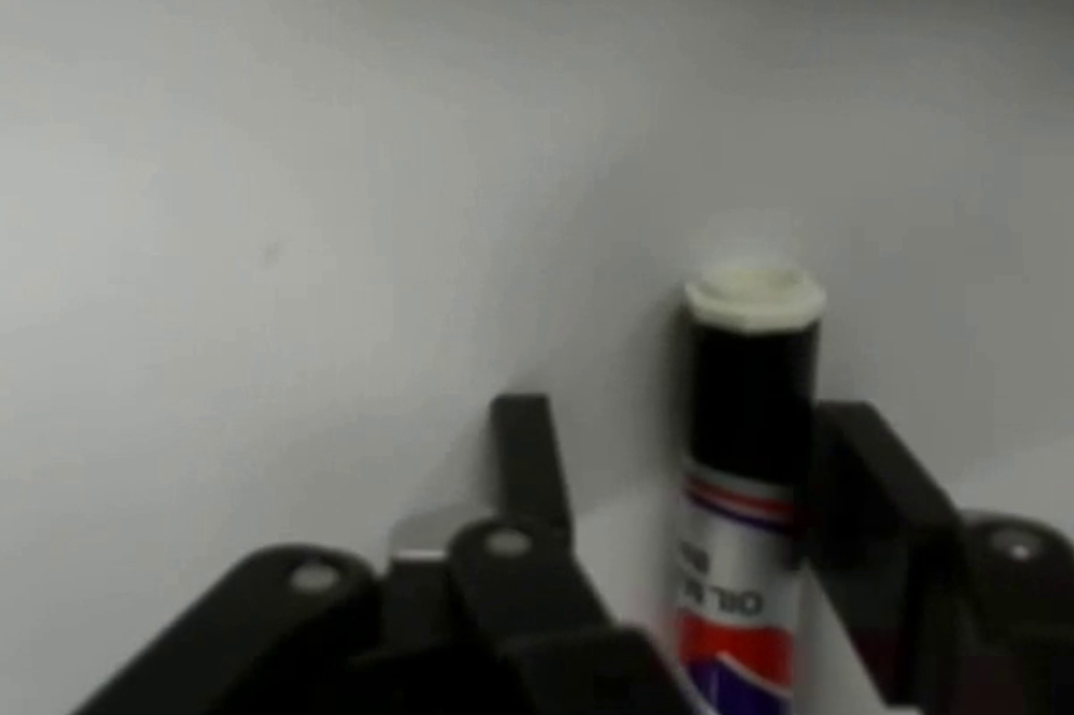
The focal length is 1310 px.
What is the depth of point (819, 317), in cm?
15.7
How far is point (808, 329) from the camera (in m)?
0.156
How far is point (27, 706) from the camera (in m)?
0.185
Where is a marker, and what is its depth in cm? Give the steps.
Position in the image: (756, 302)
Endpoints: (678, 511), (794, 516)
Apparent size = √((794 - 678)² + (516 - 511)²) = 116 px
True size ≈ 1.4 cm
Depth = focal length · true size / apparent size = 1310 · 1.4 / 116 = 15.8 cm
